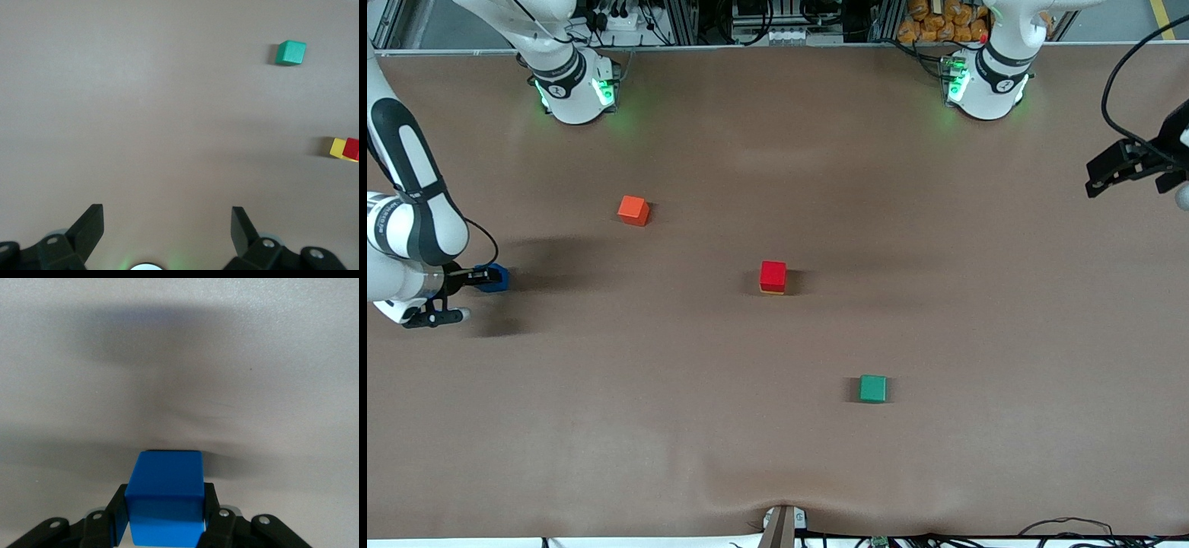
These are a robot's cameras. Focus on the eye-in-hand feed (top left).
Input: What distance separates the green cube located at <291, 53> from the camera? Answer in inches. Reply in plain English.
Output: The green cube located at <291, 53> lies at roughly 20.8 inches from the camera.
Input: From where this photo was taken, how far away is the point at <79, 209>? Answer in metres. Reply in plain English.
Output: The camera is separated from the point at <79, 209> by 0.678 metres.
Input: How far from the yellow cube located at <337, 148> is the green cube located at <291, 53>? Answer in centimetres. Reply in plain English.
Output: The direct distance between the green cube located at <291, 53> and the yellow cube located at <337, 148> works out to 30.2 centimetres.
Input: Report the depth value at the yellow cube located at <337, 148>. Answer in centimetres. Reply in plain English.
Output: The yellow cube located at <337, 148> sits 60.8 centimetres from the camera.
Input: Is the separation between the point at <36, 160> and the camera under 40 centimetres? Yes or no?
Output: No
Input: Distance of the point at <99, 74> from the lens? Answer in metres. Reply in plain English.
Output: The point at <99, 74> has a depth from the camera of 0.599 metres.
